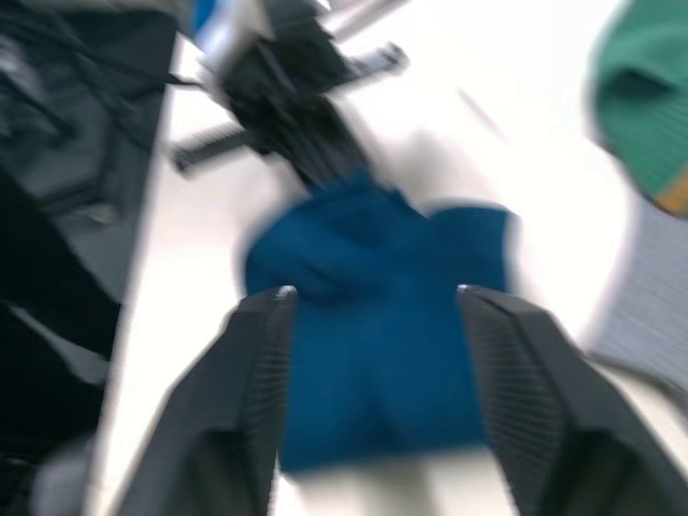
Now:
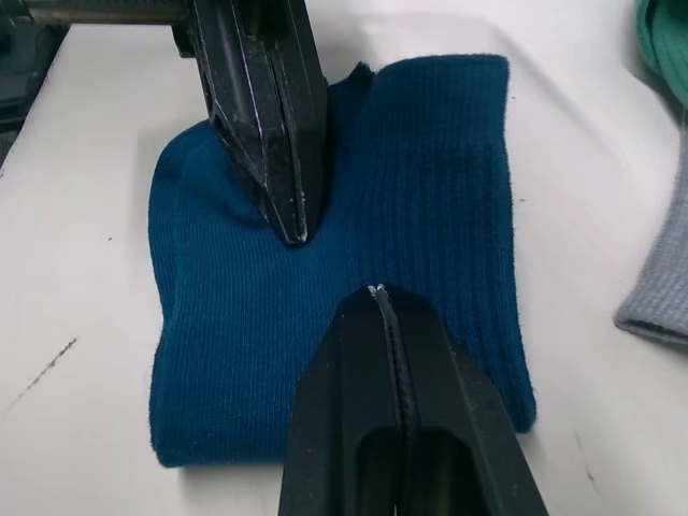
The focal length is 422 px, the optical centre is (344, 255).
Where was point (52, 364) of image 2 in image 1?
hidden
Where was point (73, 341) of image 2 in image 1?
hidden
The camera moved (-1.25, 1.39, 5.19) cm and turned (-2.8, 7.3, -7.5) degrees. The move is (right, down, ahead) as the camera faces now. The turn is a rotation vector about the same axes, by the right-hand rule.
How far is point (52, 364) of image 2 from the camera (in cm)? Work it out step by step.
Match in image 1: hidden, so can't triangulate
Estimated depth ≈ 11.3 cm
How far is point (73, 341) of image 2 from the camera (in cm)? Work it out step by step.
Match in image 1: hidden, so can't triangulate
Estimated depth ≈ 11.7 cm
